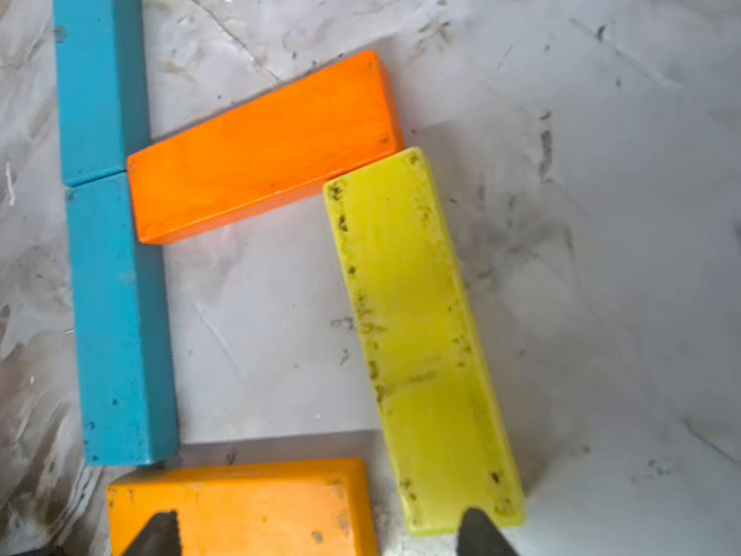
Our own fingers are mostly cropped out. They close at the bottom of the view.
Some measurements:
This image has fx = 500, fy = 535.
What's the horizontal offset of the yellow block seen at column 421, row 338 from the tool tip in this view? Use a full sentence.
Taken left-right from the claw, the yellow block seen at column 421, row 338 is located 0.025 m to the right.
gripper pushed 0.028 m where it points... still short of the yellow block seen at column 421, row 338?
yes
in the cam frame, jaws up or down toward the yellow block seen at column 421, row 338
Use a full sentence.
As shown by the wrist cam, the gripper reaches the yellow block seen at column 421, row 338 in aim by moving up.
